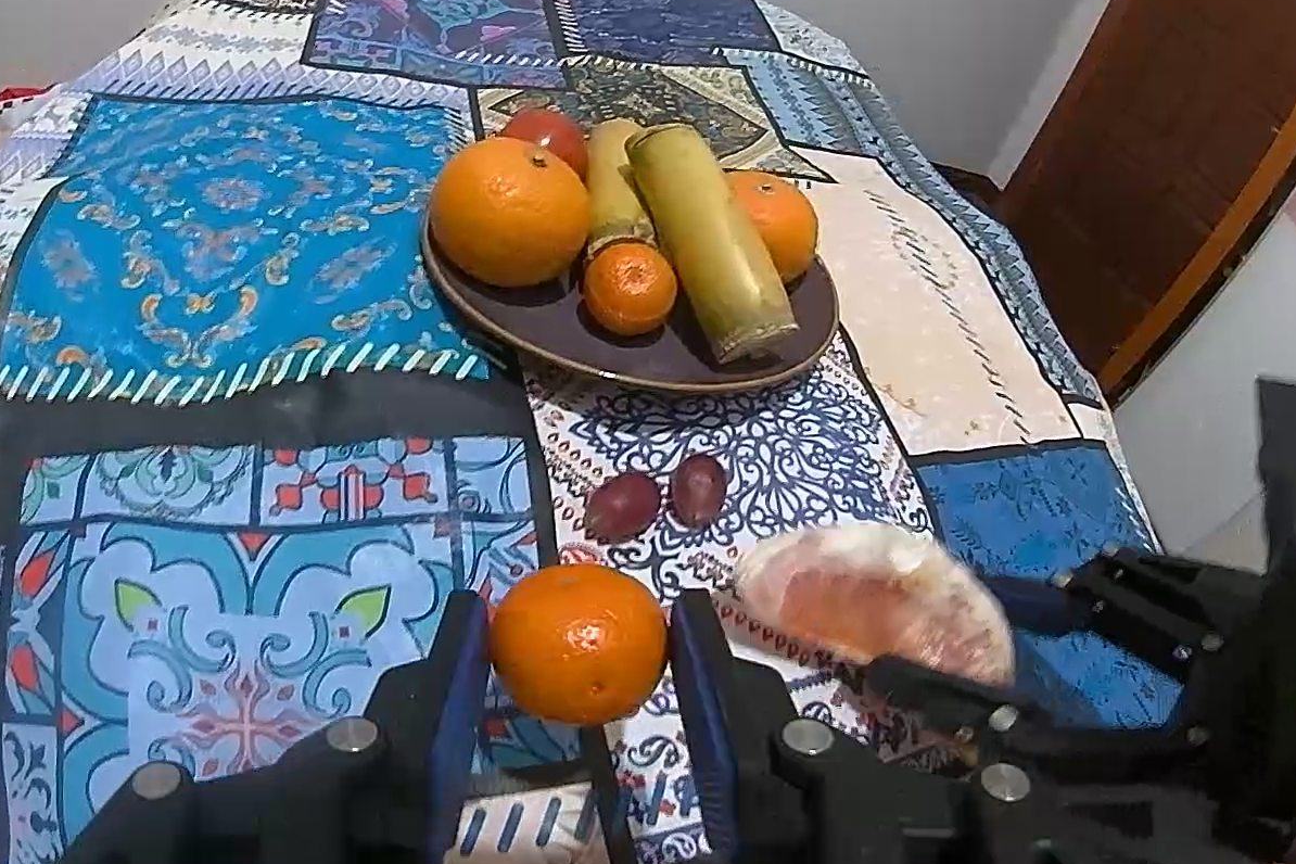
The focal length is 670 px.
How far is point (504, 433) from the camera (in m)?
0.235
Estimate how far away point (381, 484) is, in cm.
21.4
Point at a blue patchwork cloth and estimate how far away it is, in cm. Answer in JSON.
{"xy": [203, 263], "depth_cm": 25.1}
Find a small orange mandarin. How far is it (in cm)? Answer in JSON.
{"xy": [580, 645], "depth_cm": 10.8}
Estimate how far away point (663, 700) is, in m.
0.189
